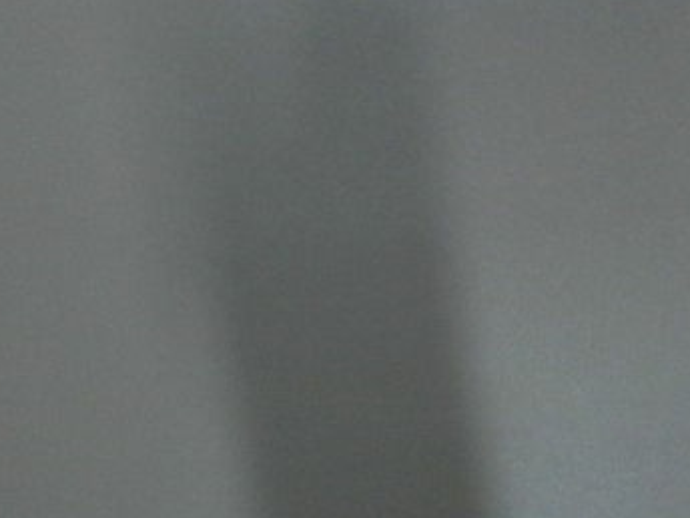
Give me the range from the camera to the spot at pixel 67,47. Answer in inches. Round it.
Around 16 inches.
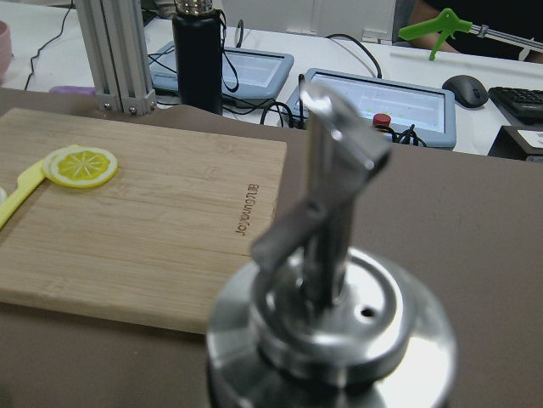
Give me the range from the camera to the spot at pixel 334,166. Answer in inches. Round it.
Around 5 inches.
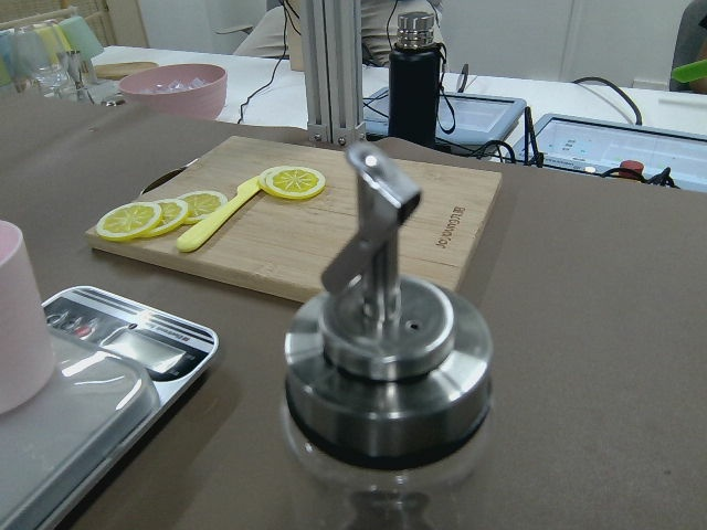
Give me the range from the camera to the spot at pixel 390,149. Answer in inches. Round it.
Around 24 inches.
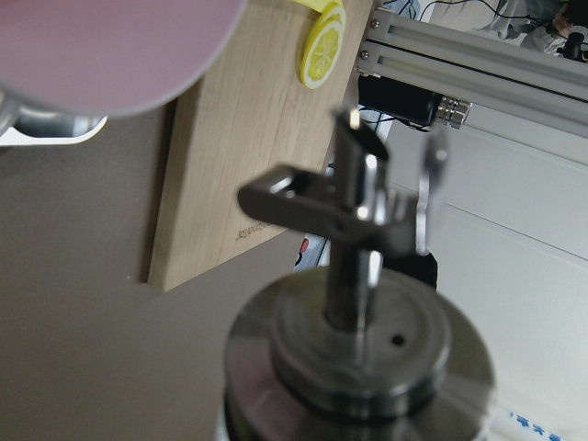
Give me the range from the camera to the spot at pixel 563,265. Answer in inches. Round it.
Around 84 inches.
